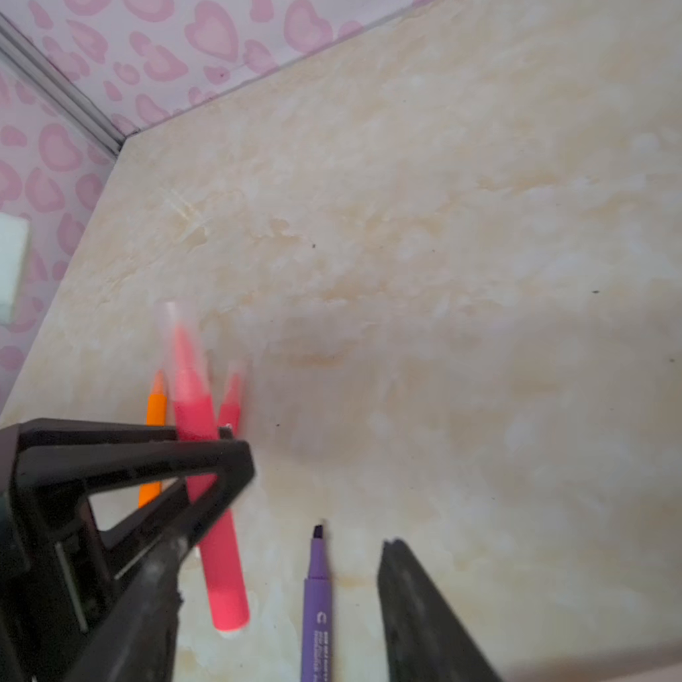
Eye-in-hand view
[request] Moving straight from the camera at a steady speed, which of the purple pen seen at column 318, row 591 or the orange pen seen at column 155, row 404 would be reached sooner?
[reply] the purple pen
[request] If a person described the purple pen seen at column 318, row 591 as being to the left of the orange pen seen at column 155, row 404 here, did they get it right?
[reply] no
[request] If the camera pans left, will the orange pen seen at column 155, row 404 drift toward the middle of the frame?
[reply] yes
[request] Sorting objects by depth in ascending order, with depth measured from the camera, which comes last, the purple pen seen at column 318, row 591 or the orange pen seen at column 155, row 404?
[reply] the orange pen
